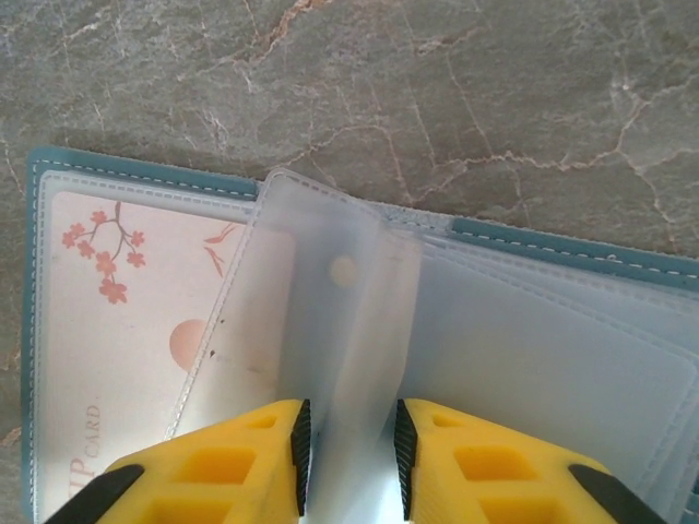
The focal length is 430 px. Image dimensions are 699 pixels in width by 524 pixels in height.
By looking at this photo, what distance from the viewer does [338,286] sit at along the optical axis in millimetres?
86

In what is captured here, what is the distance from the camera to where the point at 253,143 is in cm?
9.5

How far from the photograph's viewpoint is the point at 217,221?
0.290 ft

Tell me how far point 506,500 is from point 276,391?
0.167 feet

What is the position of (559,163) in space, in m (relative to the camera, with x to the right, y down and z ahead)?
(0.039, -0.018, 0.081)

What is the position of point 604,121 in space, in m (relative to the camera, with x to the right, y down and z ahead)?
(0.047, -0.025, 0.079)

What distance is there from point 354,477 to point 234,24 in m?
0.101

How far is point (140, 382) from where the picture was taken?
9.8cm

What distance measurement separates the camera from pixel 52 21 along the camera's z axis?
101 millimetres

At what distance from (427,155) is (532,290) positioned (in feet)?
0.110

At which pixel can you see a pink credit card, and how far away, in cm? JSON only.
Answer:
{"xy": [99, 317], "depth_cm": 9.7}

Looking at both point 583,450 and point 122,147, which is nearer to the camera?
point 583,450

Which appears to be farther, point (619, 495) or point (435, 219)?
point (435, 219)

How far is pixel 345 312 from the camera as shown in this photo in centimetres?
8.6

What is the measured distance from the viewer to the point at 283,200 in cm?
8.9

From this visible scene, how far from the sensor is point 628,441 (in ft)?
0.255

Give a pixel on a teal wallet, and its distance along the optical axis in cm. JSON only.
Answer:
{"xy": [568, 249], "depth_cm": 8.1}

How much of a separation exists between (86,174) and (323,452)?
0.274 feet

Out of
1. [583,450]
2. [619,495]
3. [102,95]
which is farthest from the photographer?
[102,95]
